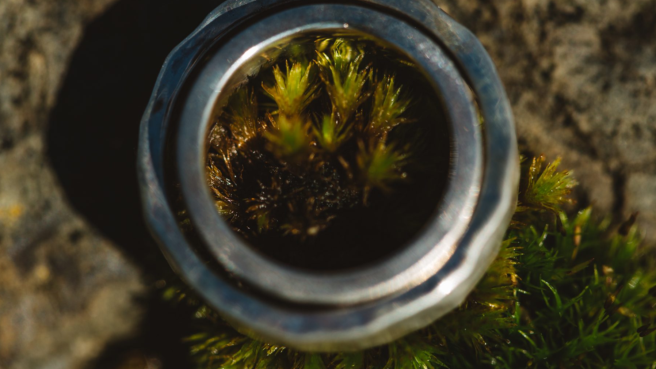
- depth of pixel (600, 53): 4.9cm
- camera depth of the silver ring at pixel (368, 285): 4.0cm
- pixel (273, 276) observed depth: 4.0cm
- the silver ring at pixel (368, 285) distance from pixel (273, 276): 0.5cm
- camera depth of pixel (584, 166): 4.9cm
- distance camera to pixel (129, 68): 5.1cm
